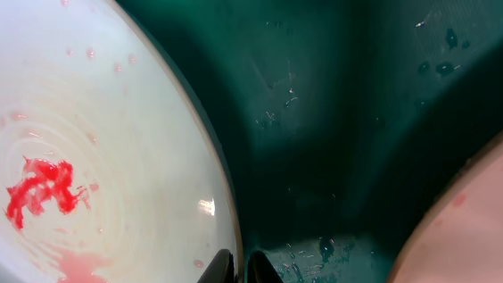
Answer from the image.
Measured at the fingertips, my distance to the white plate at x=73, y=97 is 79 mm.
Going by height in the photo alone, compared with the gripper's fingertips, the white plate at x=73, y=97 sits higher.
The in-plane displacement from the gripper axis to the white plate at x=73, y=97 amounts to 56 mm to the left and 50 mm up.
